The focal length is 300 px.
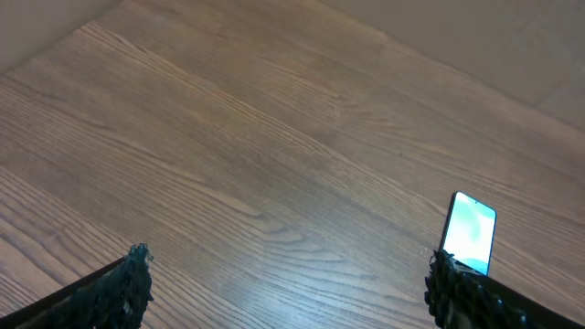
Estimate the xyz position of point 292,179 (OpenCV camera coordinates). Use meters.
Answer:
(-0.002, 0.022, 0.467)

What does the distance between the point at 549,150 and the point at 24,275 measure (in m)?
0.904

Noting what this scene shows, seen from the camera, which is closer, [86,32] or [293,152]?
[293,152]

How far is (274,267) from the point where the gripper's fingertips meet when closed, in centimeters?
32.1

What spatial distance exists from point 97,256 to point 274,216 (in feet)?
0.755

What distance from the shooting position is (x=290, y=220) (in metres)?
0.433

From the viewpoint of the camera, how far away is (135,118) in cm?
46.7

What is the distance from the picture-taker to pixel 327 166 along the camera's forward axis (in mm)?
491

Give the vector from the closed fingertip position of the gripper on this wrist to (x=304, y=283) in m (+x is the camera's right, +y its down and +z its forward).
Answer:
(0.016, 0.124, 0.300)

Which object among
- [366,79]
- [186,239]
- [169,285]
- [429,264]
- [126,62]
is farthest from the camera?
[366,79]

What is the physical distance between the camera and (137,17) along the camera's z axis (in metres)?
0.575

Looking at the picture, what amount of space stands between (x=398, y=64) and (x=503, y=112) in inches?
9.90

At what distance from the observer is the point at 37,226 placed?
14.50 inches

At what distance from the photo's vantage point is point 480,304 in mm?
73

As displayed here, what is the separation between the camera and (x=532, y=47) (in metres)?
0.593

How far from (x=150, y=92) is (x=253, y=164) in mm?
217

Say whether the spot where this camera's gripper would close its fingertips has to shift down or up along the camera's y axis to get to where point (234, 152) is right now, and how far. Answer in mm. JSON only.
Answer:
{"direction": "up", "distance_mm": 54}

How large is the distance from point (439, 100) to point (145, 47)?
59.0 cm

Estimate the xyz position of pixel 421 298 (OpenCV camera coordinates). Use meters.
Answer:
(0.181, 0.187, 0.415)

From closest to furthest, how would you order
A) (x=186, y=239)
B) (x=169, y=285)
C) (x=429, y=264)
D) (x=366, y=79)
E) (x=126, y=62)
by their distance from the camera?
1. (x=169, y=285)
2. (x=186, y=239)
3. (x=429, y=264)
4. (x=126, y=62)
5. (x=366, y=79)

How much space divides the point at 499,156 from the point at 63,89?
785 millimetres

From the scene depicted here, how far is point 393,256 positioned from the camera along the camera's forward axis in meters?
0.437

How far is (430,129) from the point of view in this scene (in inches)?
22.76

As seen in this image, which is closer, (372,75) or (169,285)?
(169,285)

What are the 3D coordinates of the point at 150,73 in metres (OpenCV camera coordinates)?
(-0.250, -0.160, 0.516)

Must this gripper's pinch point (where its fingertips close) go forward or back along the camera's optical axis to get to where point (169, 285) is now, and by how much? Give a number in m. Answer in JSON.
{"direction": "forward", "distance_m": 0.270}

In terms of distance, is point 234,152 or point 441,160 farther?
point 441,160
